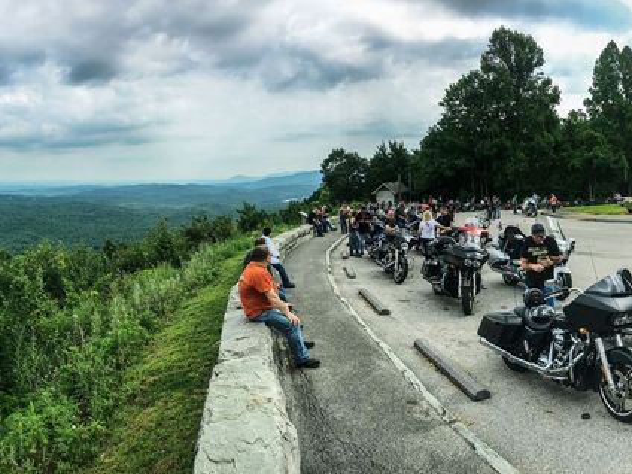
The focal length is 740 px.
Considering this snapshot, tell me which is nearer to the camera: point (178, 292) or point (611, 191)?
point (178, 292)

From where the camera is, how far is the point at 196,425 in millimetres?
6009

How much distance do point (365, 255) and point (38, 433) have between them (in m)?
15.0

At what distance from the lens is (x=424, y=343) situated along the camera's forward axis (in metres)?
8.82

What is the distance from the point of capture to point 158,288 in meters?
14.2

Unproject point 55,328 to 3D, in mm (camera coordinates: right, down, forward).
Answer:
(-3583, 1302, 11261)

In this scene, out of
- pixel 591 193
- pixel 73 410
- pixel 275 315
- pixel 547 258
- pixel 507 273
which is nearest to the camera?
pixel 73 410

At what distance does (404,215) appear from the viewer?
21.0 m

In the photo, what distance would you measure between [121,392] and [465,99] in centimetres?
5039

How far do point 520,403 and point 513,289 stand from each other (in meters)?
6.45

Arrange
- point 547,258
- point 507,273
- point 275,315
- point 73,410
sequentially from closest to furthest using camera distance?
point 73,410, point 275,315, point 547,258, point 507,273

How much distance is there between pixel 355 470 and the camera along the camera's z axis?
211 inches

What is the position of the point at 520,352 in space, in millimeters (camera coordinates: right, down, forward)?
(2087, 1174, 7245)

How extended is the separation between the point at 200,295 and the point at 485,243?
5.94 meters

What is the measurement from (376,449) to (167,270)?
44.3ft

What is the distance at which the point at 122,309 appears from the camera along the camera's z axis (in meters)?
11.8

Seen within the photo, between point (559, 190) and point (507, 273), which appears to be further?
point (559, 190)

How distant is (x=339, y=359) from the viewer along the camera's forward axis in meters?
8.44

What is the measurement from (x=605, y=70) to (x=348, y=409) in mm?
53377

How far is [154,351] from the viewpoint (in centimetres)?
924

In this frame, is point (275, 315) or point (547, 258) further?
point (547, 258)

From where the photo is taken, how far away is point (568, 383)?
652 centimetres

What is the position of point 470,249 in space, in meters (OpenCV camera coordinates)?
(2.43, 0.20, 11.27)
